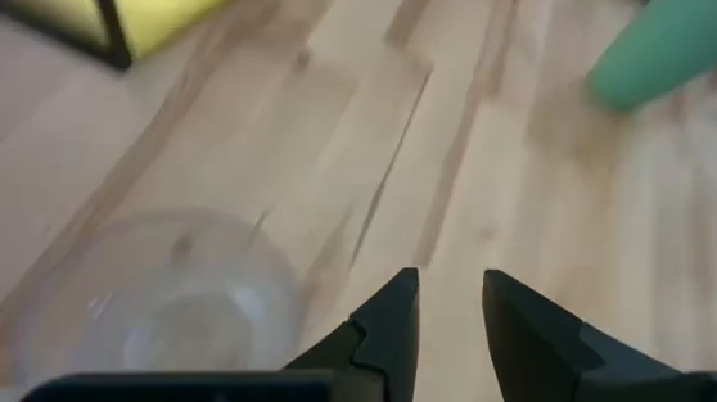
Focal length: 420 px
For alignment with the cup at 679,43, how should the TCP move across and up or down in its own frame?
The gripper should go 18.5 cm to the right and 7.0 cm up.
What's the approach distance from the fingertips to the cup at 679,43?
That'd be 23.4 cm.
